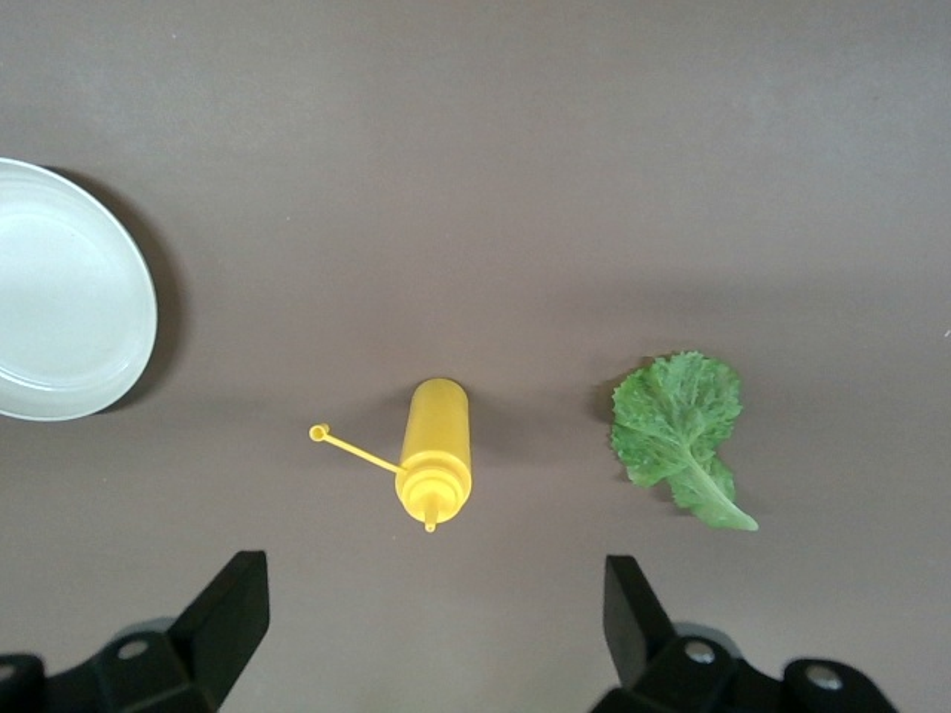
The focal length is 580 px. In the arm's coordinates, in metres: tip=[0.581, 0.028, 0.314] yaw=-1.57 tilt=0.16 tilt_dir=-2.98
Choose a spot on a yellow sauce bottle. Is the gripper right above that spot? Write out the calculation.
Yellow sauce bottle: pixel (436, 468)
Going straight down, the gripper lands at: (452, 329)
Gap right in the picture ≈ -0.010 m
Gap up in the picture ≈ -0.053 m
Picture right, in the arm's axes = (cos(yaw), sin(yaw)) = (cos(-1.57), sin(-1.57)) = (0.001, -1.000)
Picture up, in the arm's axes = (-sin(yaw), cos(yaw)) = (1.000, 0.001)
Move = gap right × picture right + gap up × picture up = -0.010 × (0.001, -1.000) + (-0.053) × (1.000, 0.001) = (-0.053, 0.010) m
Target = tip + move = (0.581, 0.028) + (-0.053, 0.010) = (0.528, 0.038) m
Distance to move = √((-0.053)² + 0.010²) = 0.054 m
Lined up (within 0.02 m)? 0.054 ≥ 0.02, so no
